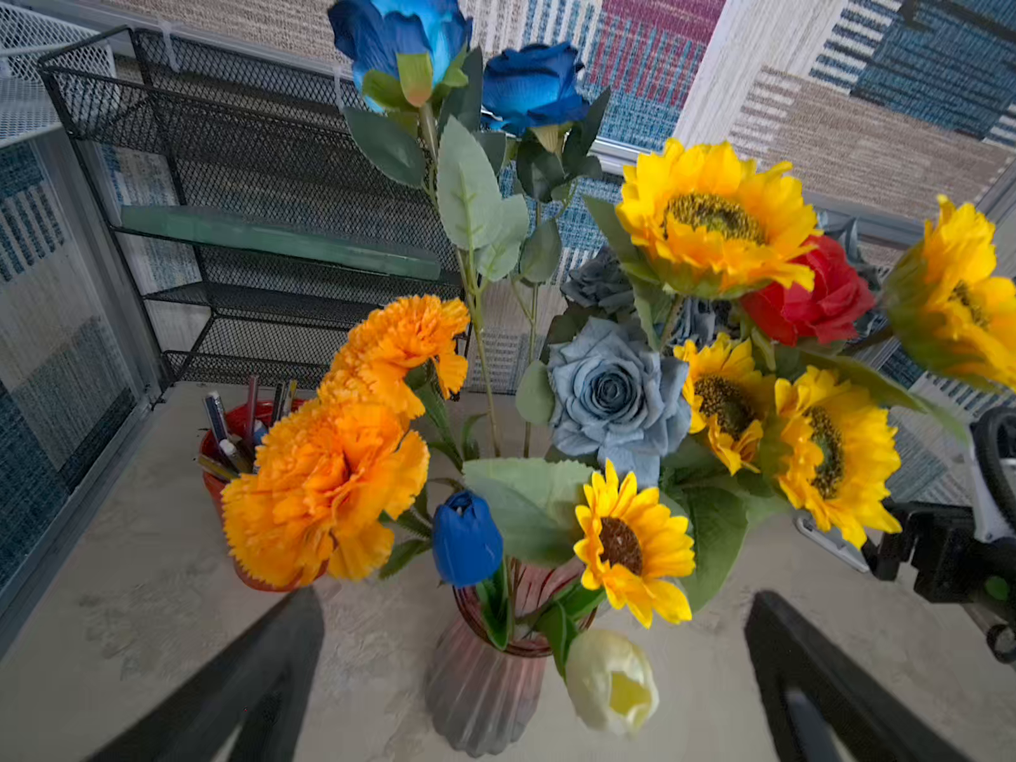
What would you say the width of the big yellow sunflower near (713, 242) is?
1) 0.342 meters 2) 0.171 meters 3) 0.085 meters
3) 0.085 meters

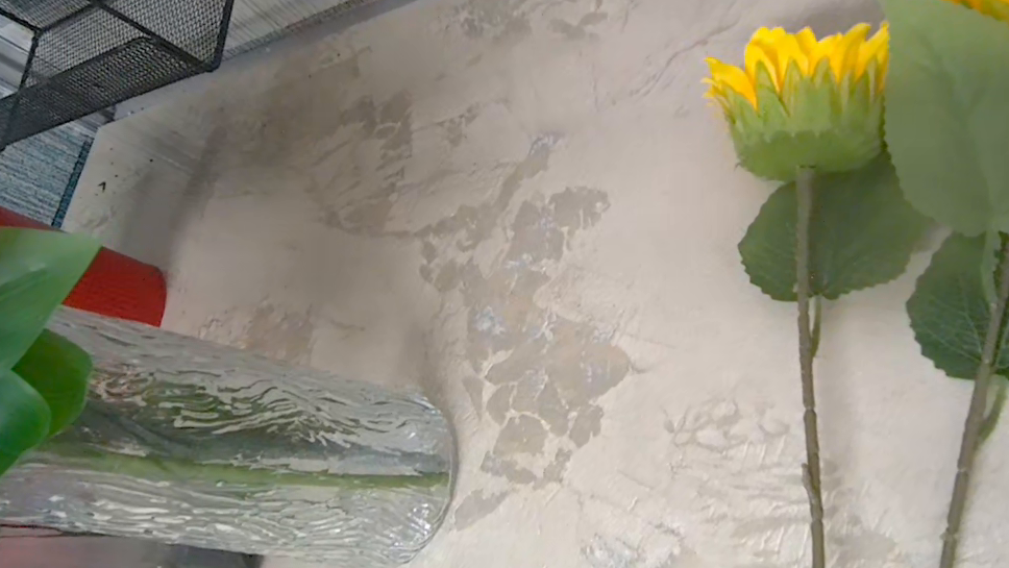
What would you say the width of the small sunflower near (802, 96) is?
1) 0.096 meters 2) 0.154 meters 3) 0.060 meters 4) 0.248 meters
3) 0.060 meters

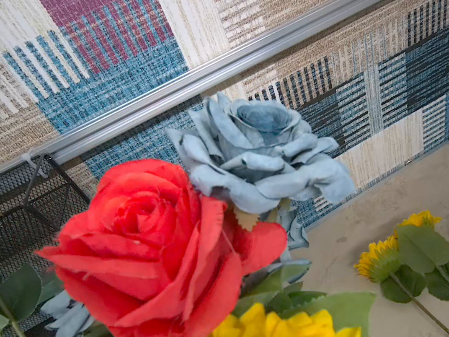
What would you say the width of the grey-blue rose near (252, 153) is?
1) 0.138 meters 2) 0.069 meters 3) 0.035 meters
2) 0.069 meters

